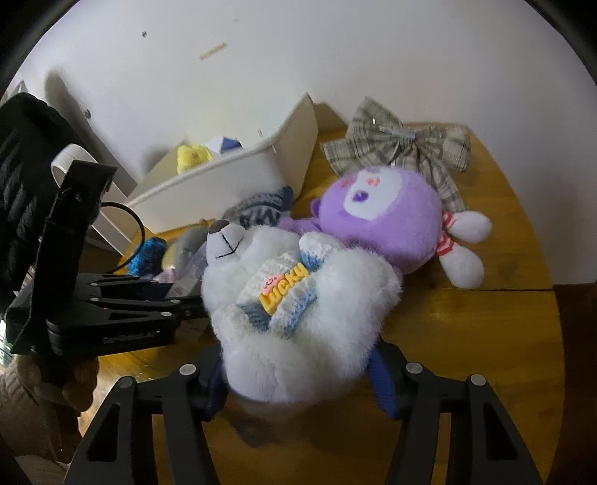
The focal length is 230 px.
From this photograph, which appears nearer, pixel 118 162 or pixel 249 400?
pixel 249 400

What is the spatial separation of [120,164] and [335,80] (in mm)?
666

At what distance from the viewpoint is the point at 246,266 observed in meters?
0.115

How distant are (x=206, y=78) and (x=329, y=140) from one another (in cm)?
27.1

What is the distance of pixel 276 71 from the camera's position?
294mm

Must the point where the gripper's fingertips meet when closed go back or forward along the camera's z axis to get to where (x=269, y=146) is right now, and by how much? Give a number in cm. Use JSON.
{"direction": "forward", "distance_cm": 7.0}

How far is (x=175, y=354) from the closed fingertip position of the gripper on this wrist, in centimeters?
15.3

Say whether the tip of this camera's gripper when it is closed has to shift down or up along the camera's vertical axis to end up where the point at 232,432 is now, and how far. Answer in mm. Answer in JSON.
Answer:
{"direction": "down", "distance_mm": 96}

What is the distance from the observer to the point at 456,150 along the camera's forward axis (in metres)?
0.151

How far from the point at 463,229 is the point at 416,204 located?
0.049 metres

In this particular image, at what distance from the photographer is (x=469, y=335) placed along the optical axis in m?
0.115

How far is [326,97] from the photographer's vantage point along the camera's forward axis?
1.052 ft

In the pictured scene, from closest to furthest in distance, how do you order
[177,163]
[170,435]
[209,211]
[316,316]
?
[170,435] < [316,316] < [209,211] < [177,163]

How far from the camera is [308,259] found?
0.346 feet

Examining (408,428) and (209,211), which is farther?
(209,211)

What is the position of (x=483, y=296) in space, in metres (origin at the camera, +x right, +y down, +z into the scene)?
(0.132, 0.027, 0.125)

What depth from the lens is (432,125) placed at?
0.953 feet

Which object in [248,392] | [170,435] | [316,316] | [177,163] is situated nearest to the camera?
[170,435]

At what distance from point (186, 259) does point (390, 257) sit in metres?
0.169

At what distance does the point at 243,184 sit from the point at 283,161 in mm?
47

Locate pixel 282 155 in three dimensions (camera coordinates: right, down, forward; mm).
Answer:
(-18, -106, 219)

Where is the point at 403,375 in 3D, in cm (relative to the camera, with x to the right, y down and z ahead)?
(3.7, 4.2, 6.9)

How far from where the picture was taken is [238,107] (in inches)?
14.00

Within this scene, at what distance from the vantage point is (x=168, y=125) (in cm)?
40.5

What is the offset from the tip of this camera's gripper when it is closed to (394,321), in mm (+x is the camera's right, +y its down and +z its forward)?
(65, 7, 17)

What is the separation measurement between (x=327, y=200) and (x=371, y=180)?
0.034 m

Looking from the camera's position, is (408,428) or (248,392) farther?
(248,392)
